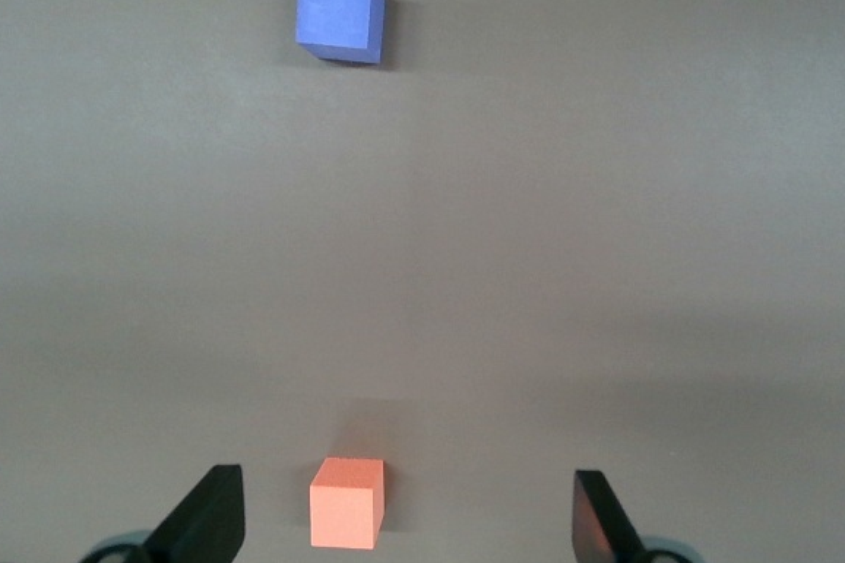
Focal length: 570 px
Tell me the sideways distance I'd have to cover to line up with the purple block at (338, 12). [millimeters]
left 77 millimeters
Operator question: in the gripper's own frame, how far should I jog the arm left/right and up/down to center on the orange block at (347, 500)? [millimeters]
left 84 millimeters, down 195 millimeters
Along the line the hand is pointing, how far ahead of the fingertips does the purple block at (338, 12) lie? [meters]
0.318 meters
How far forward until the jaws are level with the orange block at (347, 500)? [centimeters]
34.8 centimeters
